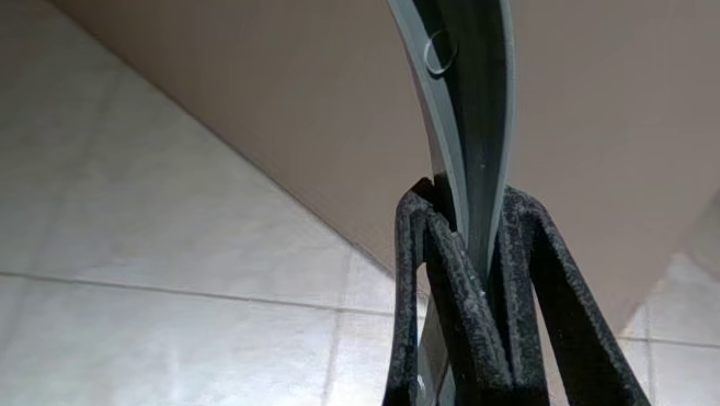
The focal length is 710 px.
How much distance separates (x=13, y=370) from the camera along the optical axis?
679 millimetres

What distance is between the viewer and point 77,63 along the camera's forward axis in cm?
90.8

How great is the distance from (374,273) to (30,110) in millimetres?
462

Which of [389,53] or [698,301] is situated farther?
[698,301]

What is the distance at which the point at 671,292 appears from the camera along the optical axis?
705mm

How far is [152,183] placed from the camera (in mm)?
798

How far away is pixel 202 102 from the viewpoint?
79.3 cm

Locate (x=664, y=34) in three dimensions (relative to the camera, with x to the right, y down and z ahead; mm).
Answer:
(147, -81, 331)

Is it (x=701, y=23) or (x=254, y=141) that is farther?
(x=254, y=141)

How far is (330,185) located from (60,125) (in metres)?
0.362

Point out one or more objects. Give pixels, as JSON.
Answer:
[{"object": "ring", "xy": [431, 55]}]

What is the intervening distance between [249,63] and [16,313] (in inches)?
13.19

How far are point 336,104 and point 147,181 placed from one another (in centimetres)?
30.3

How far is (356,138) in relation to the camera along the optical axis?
604 millimetres

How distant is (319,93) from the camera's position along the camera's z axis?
1.976 feet

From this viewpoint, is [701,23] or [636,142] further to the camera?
[636,142]

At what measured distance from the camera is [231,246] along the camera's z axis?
747mm

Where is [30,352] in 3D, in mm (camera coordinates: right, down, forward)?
(-310, 143, 689)
